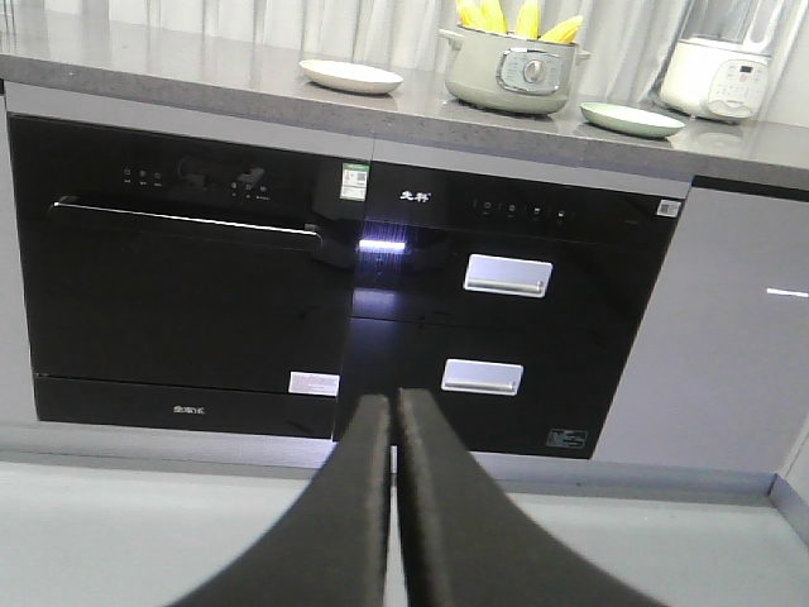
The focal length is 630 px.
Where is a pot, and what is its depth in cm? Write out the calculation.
Location: (503, 72)
Opposite edges: (448, 63), (570, 82)
Size in the image = sqrt((570 - 448)**2 + (82 - 63)**2) = 123 px
Real size ~ 22.9 cm
Depth = focal length * real size / size in the image = 630 * 22.9 / 123 = 117.3 cm
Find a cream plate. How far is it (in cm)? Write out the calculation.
Location: (599, 116)
Opposite edges: (582, 110), (678, 131)
Size in the image = sqrt((678 - 582)**2 + (131 - 110)**2) = 98 px
Real size ~ 17.5 cm
Depth = focal length * real size / size in the image = 630 * 17.5 / 98 = 112.5 cm
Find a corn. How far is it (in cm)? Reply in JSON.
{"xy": [563, 32], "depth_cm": 120.7}
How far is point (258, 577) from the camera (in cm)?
6.3
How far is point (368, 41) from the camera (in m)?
1.585
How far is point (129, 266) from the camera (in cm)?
111.8
